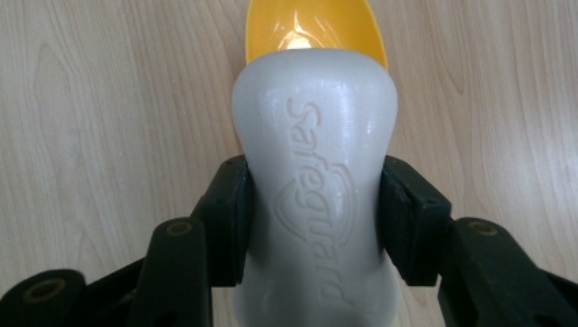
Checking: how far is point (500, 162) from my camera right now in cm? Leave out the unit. 22.8
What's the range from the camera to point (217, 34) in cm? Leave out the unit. 20.6
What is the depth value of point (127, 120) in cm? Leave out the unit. 19.9
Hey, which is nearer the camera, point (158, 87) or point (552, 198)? point (158, 87)
